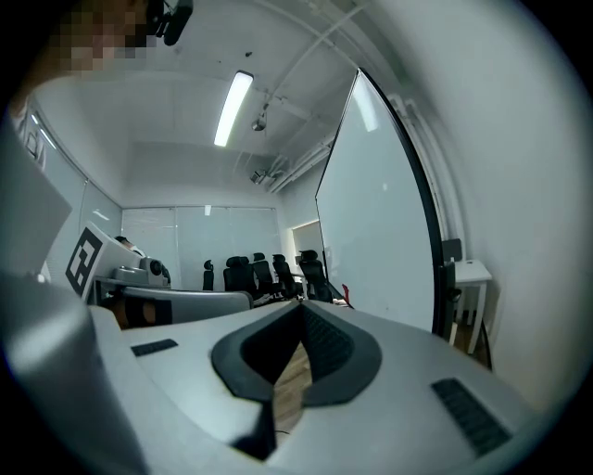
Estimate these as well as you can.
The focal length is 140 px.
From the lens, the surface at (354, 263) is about 2.5 feet away.
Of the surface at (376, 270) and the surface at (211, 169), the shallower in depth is the surface at (376, 270).
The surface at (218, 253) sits 9.1 feet from the camera.
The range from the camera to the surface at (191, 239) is 8.2 feet.
